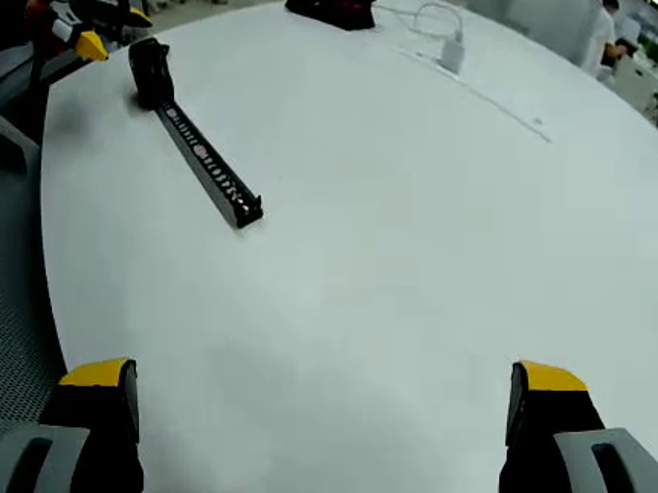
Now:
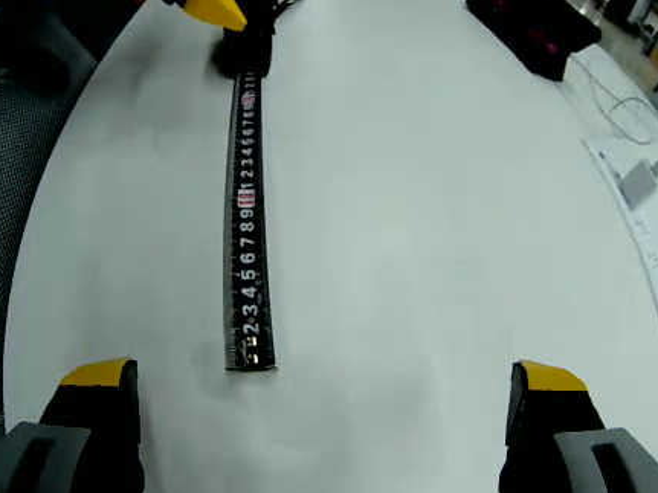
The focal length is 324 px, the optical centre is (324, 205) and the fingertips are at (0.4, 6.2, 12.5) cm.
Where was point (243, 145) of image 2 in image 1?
[194, 150]
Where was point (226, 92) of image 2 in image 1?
[153, 120]
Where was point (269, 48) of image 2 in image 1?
[169, 77]
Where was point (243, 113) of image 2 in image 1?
[178, 125]
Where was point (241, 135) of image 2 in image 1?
[187, 142]
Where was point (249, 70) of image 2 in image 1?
[162, 99]
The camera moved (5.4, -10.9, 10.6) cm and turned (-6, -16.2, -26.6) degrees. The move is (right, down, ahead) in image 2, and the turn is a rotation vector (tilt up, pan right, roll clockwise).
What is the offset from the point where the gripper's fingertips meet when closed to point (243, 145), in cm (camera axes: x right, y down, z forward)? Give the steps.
Same point in image 1: (194, 150)
Lens distortion: too large to triangulate
Estimated depth ≈ 21.9 cm
Right of the camera ≈ -5.7 cm
Down from the camera ≈ -4.2 cm
Offset = (right, down, depth) - fingertips = (-5.7, -4.2, 21.9) - (0.4, 6.2, 12.5) = (-6.1, -10.4, 9.4) cm
Is that point where the fingertips would close? no
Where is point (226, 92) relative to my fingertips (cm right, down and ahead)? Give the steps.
Same point in image 1: (153, 120)
Lens distortion: too large to triangulate
Estimated depth ≈ 26.8 cm
Right of the camera ≈ -8.7 cm
Down from the camera ≈ -10.1 cm
Offset = (right, down, depth) - fingertips = (-8.7, -10.1, 26.8) - (0.4, 6.2, 12.5) = (-9.1, -16.3, 14.3) cm
Is that point where the fingertips would close? no
